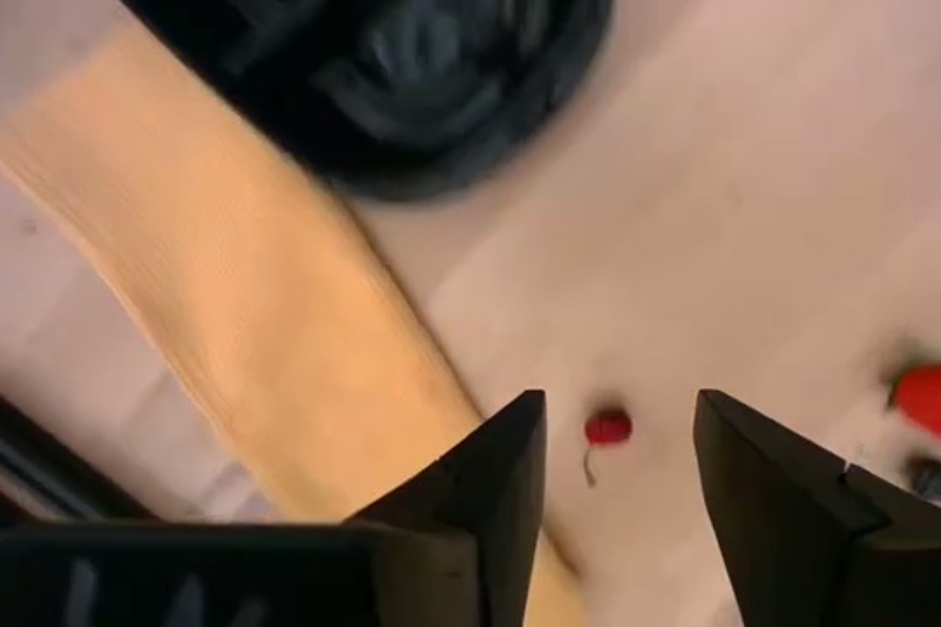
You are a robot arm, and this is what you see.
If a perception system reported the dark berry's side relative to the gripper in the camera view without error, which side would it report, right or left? Right
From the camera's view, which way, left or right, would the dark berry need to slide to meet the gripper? Left
